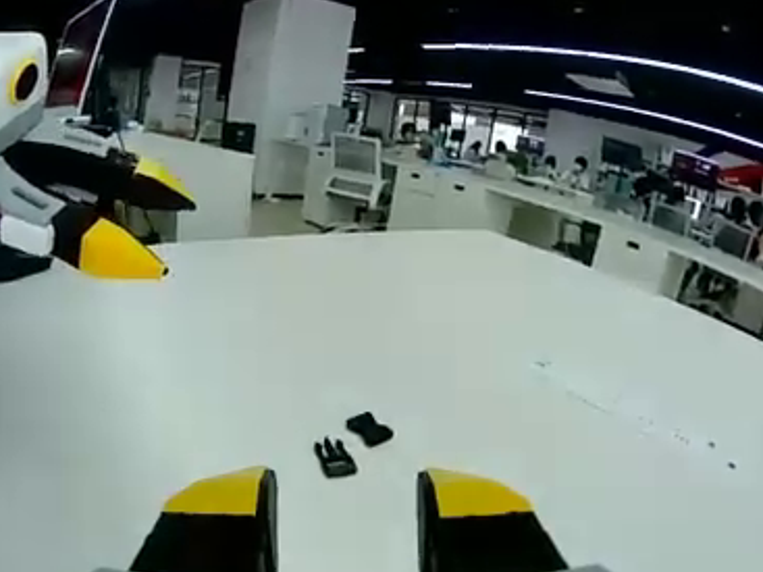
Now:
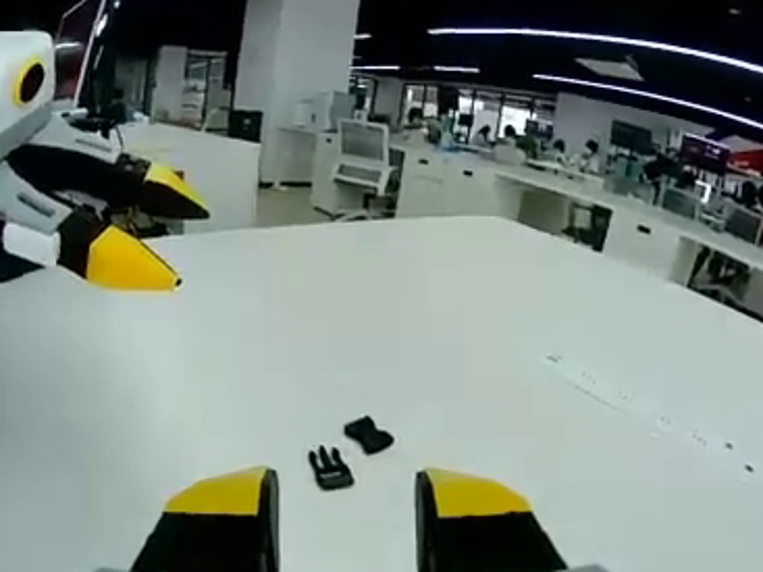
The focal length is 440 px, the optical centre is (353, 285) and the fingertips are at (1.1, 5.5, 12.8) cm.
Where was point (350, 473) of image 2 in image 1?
[353, 462]
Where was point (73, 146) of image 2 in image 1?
[65, 142]
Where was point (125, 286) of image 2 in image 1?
[115, 274]
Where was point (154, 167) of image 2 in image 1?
[143, 161]
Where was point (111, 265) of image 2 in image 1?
[101, 254]
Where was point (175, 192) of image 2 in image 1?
[164, 186]
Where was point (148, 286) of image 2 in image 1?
[136, 274]
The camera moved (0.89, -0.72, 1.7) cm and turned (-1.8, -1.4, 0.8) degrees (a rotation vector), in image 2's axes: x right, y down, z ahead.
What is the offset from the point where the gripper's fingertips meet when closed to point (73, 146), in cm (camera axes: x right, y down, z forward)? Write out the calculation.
In image 1: (65, 142)
Lens distortion: too large to triangulate
Estimated depth ≈ 22.2 cm
Right of the camera ≈ -17.2 cm
Down from the camera ≈ -8.6 cm
Offset = (right, down, depth) − fingertips = (-17.2, -8.6, 22.2) − (1.1, 5.5, 12.8) = (-18.3, -14.1, 9.4) cm
Between the fingers? no
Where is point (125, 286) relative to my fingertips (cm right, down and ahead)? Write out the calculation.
In image 1: (115, 274)
Lens distortion: too large to triangulate
Estimated depth ≈ 20.9 cm
Right of the camera ≈ -11.9 cm
Down from the camera ≈ 0.0 cm
Offset = (right, down, depth) − fingertips = (-11.9, 0.0, 20.9) − (1.1, 5.5, 12.8) = (-13.0, -5.5, 8.1) cm
Between the fingers? no
